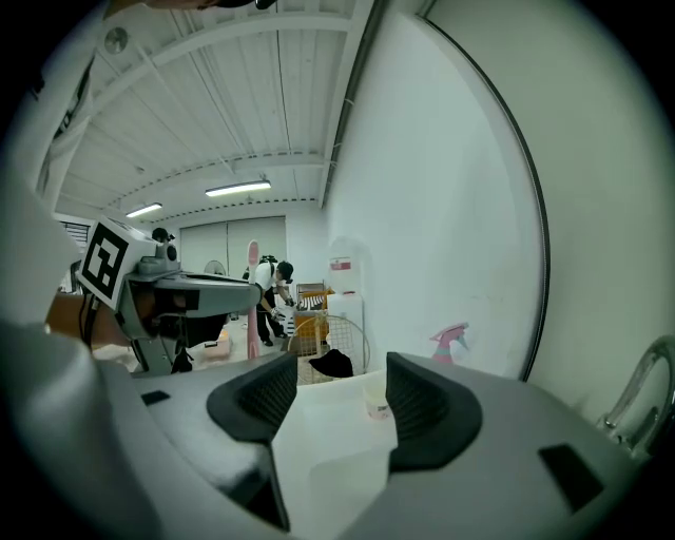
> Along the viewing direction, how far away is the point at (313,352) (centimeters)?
around 131 centimeters
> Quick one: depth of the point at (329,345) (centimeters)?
around 134 centimeters
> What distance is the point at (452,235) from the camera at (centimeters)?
around 41 centimeters
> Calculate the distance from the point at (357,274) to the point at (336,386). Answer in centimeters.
around 101 centimeters
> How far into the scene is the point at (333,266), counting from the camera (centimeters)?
around 135 centimeters
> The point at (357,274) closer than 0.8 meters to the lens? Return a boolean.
false
